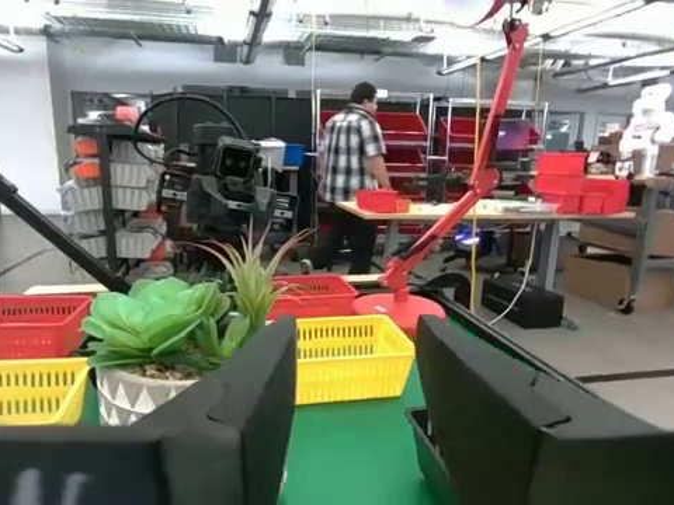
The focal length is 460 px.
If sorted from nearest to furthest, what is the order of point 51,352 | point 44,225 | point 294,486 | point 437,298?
point 294,486, point 51,352, point 44,225, point 437,298

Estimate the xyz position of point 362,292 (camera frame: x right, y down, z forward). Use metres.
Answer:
(0.048, 0.075, 0.847)

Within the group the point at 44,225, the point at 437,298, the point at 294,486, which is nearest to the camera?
the point at 294,486

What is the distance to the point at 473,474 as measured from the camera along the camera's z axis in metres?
0.077

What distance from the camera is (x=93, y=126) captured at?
2624mm

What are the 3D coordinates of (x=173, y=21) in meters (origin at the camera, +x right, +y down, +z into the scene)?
(-1.662, -2.349, 4.485)

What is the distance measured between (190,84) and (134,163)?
2470 millimetres

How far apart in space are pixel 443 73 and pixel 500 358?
5734 mm

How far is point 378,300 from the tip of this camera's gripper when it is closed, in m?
0.644

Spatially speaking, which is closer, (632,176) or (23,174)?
(632,176)

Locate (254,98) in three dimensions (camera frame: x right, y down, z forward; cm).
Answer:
(-87.6, -163.6, 476.3)

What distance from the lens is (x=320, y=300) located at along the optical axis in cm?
68.8

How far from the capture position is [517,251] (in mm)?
4044

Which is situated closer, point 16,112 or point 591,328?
point 591,328

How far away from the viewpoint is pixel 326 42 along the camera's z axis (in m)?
4.986

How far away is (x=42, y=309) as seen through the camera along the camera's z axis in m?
0.618

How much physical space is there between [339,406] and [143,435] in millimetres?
472

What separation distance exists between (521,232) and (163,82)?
3954mm

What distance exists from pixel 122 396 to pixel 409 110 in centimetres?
535.3

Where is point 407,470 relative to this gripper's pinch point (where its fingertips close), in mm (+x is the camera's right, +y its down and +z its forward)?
(57, 169, 281)

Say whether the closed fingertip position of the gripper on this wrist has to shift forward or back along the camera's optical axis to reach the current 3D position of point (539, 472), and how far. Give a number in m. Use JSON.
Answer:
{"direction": "back", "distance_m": 0.050}

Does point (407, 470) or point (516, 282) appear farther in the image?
point (516, 282)

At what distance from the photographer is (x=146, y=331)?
0.904 ft

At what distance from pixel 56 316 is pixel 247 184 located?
34.0 centimetres

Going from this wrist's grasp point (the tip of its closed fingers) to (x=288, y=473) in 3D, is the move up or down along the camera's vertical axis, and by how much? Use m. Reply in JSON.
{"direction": "down", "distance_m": 0.168}

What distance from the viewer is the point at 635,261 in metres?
3.574

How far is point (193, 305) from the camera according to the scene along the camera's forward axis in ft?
0.985
